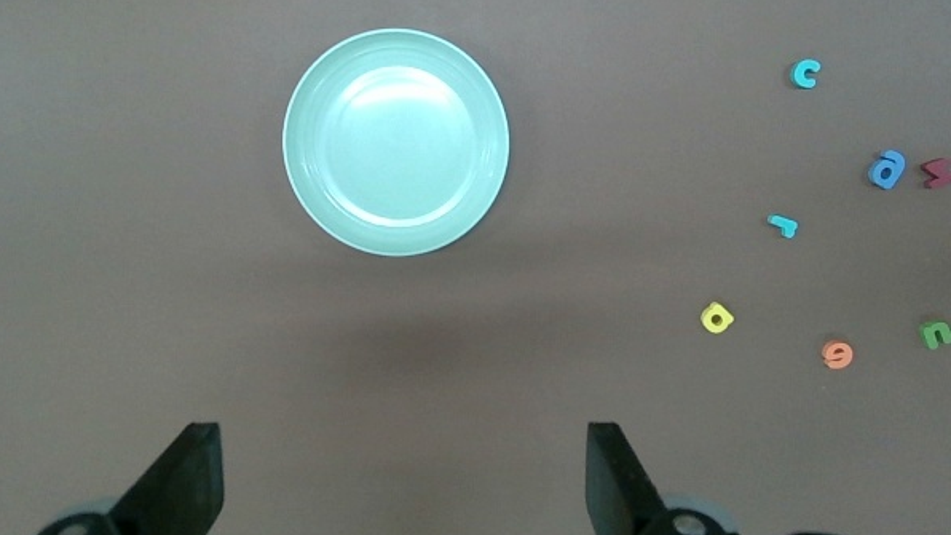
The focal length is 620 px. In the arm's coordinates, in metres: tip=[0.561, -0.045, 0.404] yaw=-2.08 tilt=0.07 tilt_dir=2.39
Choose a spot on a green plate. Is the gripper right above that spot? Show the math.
Green plate: pixel (396, 123)
Spot straight below the gripper: (442, 199)
Error right in the picture ≈ -0.039 m
Error up in the picture ≈ 0.069 m
Picture right, in the arm's axes = (cos(yaw), sin(yaw)) = (cos(-2.08), sin(-2.08)) = (-0.487, -0.873)
Picture up, in the arm's axes = (-sin(yaw), cos(yaw)) = (0.873, -0.487)
Move = error right × picture right + error up × picture up = -0.039 × (-0.487, -0.873) + 0.069 × (0.873, -0.487) = (0.079, 0.000) m
Goal = tip + move = (0.561, -0.045) + (0.079, 0.000) = (0.640, -0.045) m
Length of the move = √(0.079² + 0.000²) = 0.079 m
Lined up (within 0.02 m)? 0.079 ≥ 0.02, so no
